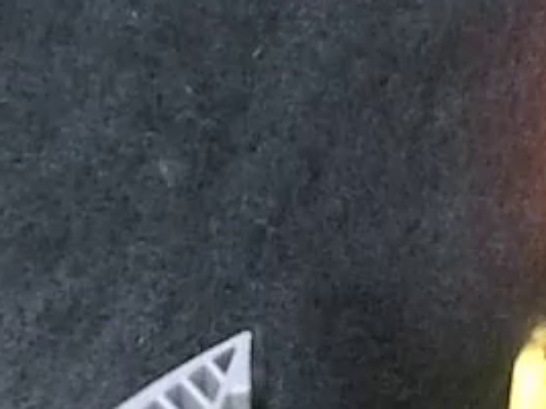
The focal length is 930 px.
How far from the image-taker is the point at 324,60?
13.8 centimetres

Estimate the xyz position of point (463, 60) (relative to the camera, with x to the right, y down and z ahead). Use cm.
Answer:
(2.8, -2.1, 13.6)

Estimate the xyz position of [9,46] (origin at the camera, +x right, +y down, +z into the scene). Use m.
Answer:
(-0.040, -0.024, 0.143)

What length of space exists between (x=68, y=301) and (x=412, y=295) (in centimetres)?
5.2

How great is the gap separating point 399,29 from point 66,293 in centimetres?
6.3

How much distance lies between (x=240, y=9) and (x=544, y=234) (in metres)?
0.056

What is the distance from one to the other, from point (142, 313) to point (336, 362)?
30 mm

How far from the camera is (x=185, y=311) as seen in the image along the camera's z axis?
5.48 inches

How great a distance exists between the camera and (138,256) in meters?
0.140

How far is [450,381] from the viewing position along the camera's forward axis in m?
0.135

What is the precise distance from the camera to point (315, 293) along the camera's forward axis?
0.137 metres

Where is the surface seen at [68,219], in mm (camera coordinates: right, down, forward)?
(-31, 2, 141)

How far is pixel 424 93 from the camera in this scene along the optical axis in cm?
13.6

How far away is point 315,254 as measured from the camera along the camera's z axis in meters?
0.137

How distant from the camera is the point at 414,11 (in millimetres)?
137

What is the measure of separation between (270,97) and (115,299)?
1.51 inches

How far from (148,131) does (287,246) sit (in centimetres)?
2.7

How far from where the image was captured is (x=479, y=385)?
13.4 cm
